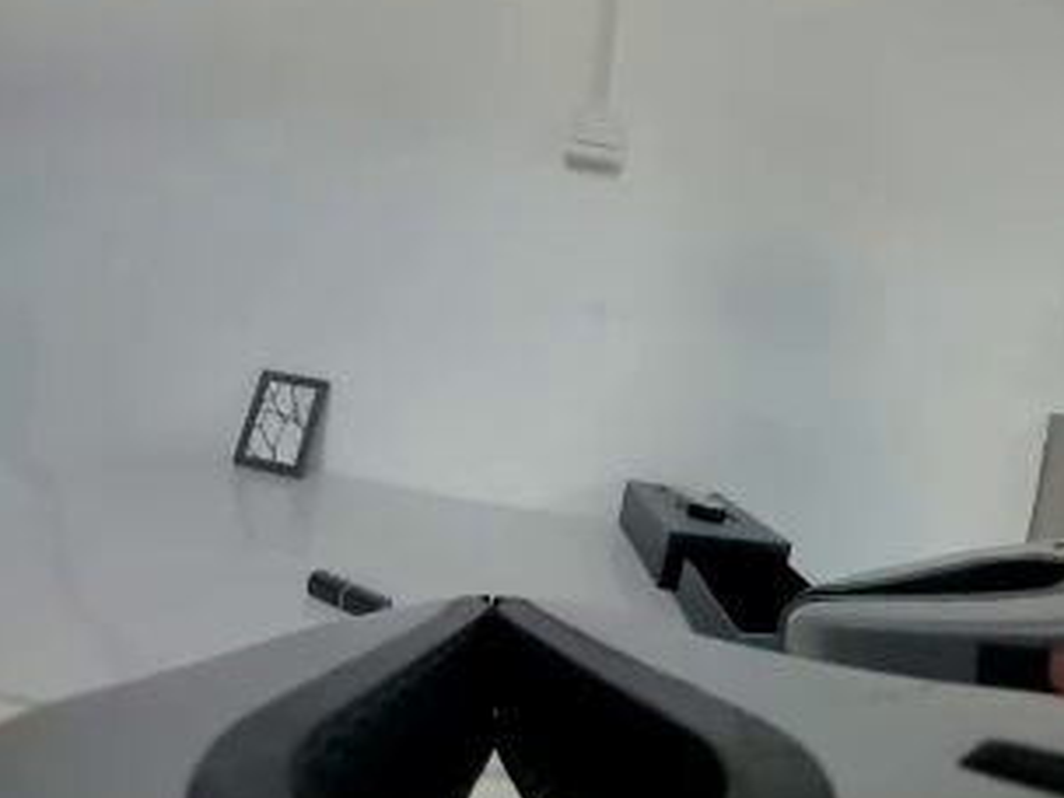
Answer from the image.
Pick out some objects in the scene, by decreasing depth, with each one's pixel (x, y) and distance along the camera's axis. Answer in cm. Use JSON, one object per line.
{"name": "black picture frame", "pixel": [278, 435], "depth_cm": 75.5}
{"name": "black box", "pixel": [656, 523], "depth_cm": 59.5}
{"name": "black box", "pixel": [743, 600], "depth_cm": 53.6}
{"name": "small black cylinder", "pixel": [334, 589], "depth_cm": 40.4}

